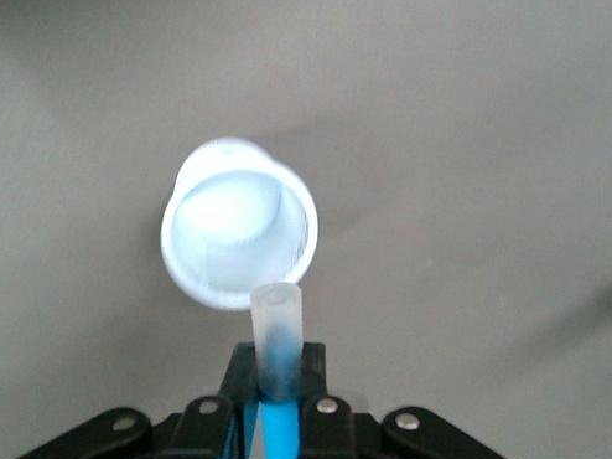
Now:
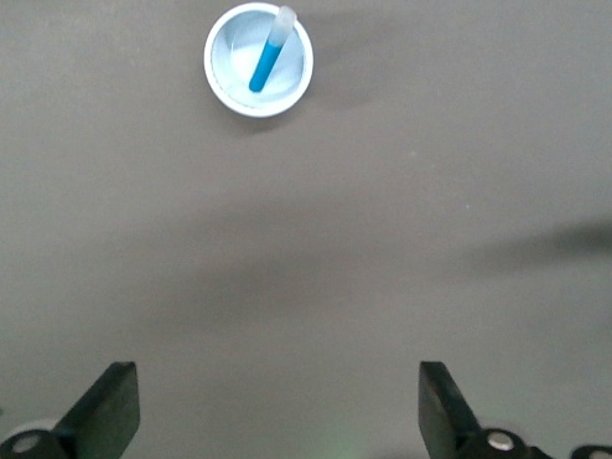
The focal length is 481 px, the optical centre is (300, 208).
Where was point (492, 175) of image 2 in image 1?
[520, 257]
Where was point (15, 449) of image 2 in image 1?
on the gripper
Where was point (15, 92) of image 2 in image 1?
out of view
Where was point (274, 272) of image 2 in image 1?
hidden
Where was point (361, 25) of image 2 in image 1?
[336, 132]
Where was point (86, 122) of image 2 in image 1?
out of view
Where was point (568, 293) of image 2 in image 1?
out of view
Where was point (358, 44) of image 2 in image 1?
[338, 154]
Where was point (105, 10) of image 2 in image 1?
out of view
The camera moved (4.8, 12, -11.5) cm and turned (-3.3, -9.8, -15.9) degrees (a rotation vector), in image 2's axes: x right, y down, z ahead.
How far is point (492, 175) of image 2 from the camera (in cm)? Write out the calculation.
Same point in image 1: (520, 257)
Lens distortion: small
Without the rotation = (520, 257) rotated by (3.3, 9.8, 15.9) degrees = (605, 308)
Shift in y = 308 - 175 = 133 px
Pixels from centre = 308 - 208 = 100 px
Depth = (focal length * move down - pixels from centre * move ahead) / shift = (481 * 12 - 100 * (-11.5)) / 133 = (5772 - (-1150)) / 133 = 6922 / 133 = 52.0 cm
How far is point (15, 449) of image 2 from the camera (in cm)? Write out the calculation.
Same point in image 1: it moves with the camera, so can't triangulate
Depth by eye: about 10.3 cm
